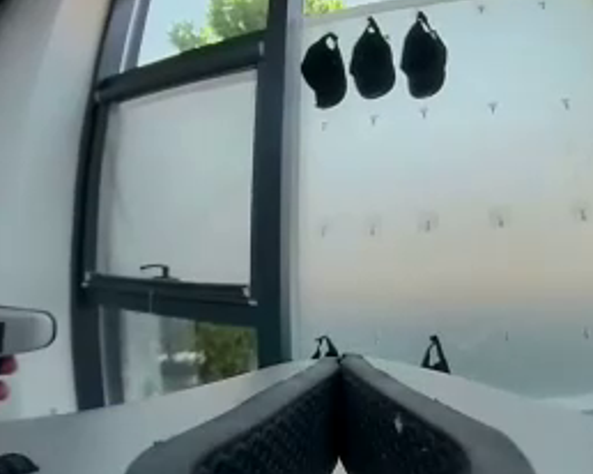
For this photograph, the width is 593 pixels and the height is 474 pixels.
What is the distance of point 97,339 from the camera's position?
55.30 inches

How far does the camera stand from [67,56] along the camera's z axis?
121.1 cm

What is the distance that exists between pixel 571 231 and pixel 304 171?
29.85 inches

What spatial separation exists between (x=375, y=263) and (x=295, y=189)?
31.7cm

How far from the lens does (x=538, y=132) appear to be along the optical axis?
29.21 inches

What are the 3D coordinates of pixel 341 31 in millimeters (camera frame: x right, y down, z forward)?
(130, -653, 978)

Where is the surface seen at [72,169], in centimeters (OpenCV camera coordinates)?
(-92.7, -25.5, 131.0)

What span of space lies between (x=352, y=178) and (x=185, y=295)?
643mm

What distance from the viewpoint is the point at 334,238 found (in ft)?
3.229

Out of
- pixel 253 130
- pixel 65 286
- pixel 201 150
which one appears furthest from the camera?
pixel 65 286

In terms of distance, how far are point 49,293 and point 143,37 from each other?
45.41 inches

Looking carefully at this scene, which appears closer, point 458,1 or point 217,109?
point 458,1

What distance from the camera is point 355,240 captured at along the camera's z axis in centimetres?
95.8

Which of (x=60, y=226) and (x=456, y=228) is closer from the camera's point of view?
(x=456, y=228)

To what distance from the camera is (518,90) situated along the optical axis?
0.762 metres

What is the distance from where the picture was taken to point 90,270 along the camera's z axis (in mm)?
1328

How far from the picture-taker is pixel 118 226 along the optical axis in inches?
51.57

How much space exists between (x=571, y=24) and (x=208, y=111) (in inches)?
46.75

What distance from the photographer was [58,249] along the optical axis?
127.9cm

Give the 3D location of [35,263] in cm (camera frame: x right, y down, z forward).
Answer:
(-99.1, 12.0, 119.5)

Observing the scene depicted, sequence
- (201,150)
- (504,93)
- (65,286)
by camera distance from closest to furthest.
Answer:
(504,93), (201,150), (65,286)

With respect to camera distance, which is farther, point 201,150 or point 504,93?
point 201,150

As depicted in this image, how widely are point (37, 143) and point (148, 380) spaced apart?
39.57 inches
